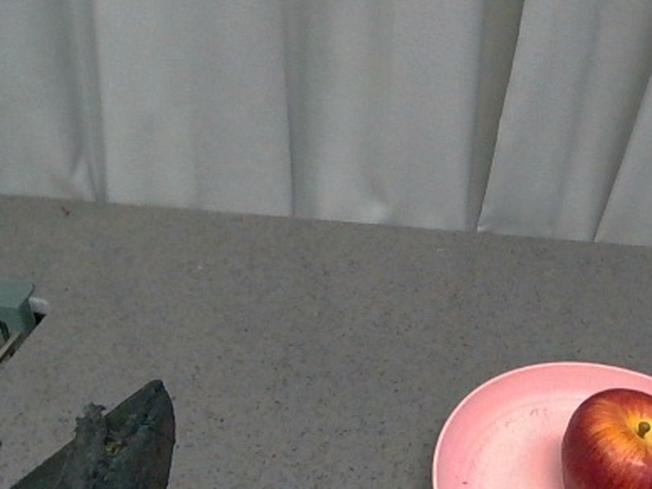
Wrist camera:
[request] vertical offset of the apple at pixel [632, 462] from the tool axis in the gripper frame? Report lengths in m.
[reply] 0.206 m down.
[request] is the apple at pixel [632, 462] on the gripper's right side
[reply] Yep.
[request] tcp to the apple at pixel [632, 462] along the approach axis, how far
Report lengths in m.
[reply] Around 0.191 m.
